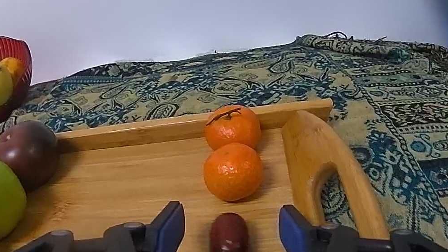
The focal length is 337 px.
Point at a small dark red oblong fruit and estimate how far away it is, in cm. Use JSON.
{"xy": [229, 239], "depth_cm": 16.0}
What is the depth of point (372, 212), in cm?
13.9
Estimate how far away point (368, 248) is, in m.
0.084
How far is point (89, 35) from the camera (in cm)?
59.7
